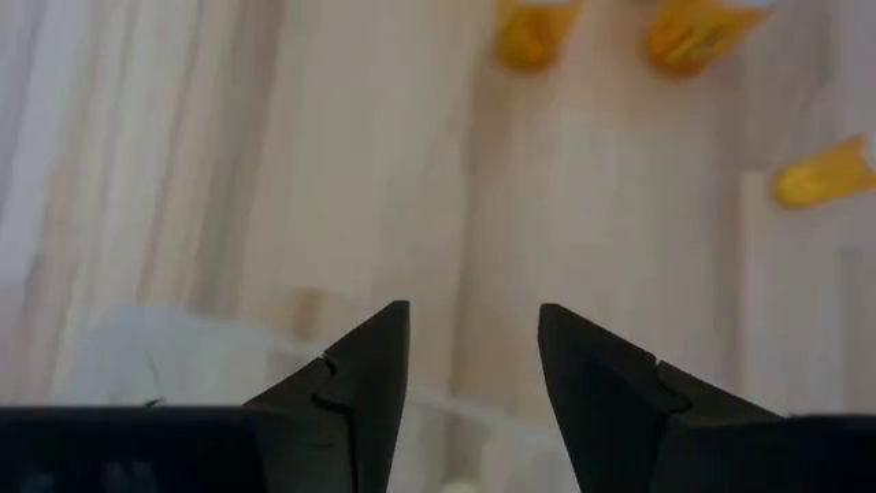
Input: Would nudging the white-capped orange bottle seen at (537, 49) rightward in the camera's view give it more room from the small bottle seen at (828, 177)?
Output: No.
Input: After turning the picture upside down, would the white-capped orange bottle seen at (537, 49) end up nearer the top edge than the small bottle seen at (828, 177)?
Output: No.
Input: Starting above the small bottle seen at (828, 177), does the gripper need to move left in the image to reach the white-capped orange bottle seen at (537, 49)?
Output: Yes.
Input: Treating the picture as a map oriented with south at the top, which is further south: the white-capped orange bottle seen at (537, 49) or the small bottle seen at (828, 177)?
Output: The white-capped orange bottle.
